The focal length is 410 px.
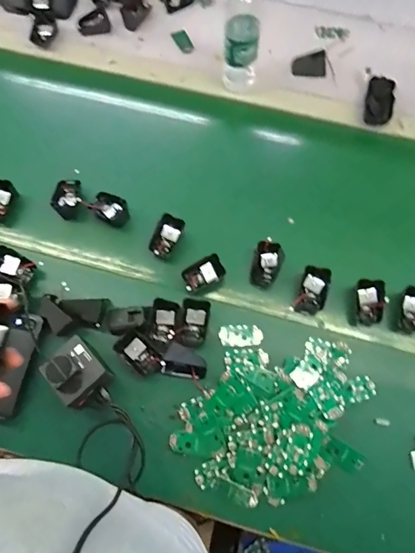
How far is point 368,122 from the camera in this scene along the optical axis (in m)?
0.766

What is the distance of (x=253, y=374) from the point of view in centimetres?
61.4

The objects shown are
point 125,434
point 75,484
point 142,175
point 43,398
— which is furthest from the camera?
point 142,175

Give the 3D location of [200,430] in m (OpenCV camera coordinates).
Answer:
(-0.010, 0.225, 0.594)

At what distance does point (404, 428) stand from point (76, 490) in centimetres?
45.9

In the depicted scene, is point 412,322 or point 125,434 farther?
point 412,322

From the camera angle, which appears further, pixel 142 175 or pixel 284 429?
pixel 142 175

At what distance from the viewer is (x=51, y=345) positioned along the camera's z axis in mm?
632

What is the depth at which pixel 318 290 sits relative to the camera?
0.657 m

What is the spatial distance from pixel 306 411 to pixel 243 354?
0.123 meters

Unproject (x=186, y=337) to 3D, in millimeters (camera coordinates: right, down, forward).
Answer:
(-33, 94, 627)

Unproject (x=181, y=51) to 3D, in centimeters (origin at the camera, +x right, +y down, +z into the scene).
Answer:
(-5.4, -46.8, 84.8)

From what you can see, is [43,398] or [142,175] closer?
[43,398]

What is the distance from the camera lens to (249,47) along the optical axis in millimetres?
718

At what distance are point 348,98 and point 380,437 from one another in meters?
0.615

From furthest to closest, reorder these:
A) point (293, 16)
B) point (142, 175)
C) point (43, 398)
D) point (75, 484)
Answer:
point (142, 175) → point (293, 16) → point (43, 398) → point (75, 484)

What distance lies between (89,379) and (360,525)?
1.388 feet

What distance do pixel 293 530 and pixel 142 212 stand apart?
2.589 ft

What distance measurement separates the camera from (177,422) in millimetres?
600

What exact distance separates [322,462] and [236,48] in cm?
68.1

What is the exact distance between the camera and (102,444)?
545 millimetres

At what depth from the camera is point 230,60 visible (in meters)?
0.728

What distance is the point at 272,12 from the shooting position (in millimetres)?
878
